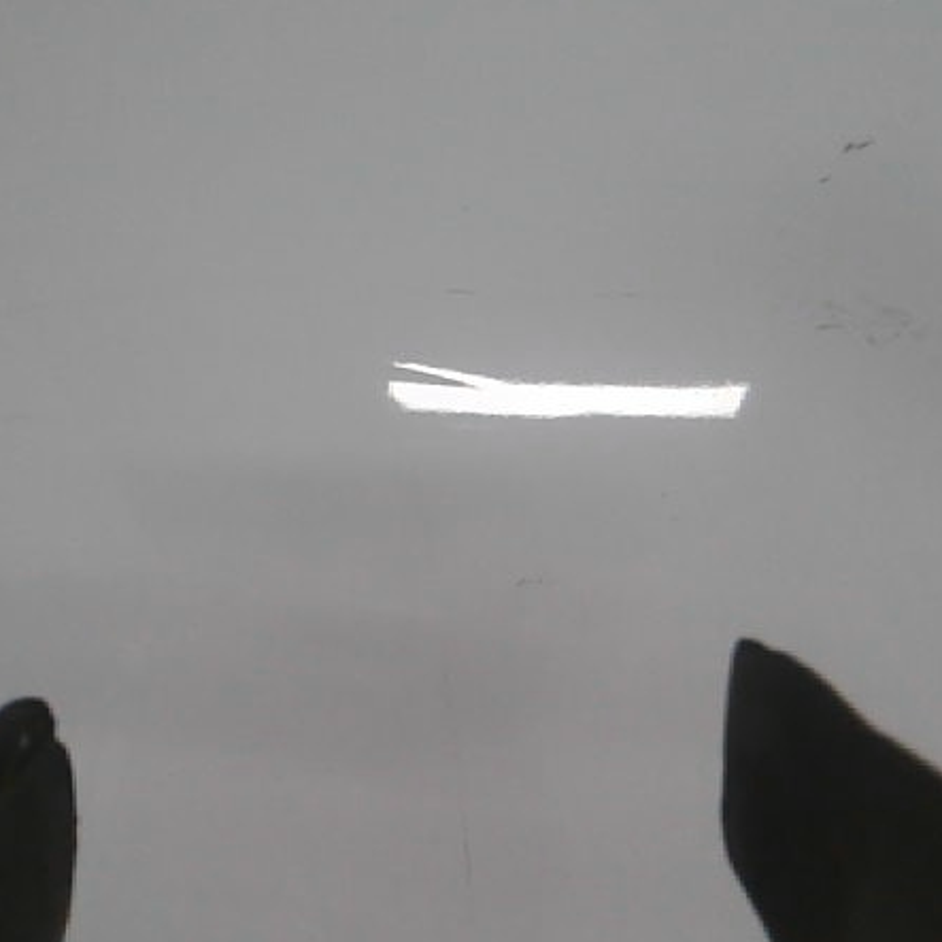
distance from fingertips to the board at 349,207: 10.8 inches
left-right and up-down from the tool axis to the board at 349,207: left: 0.6 inches / up: 1.3 inches
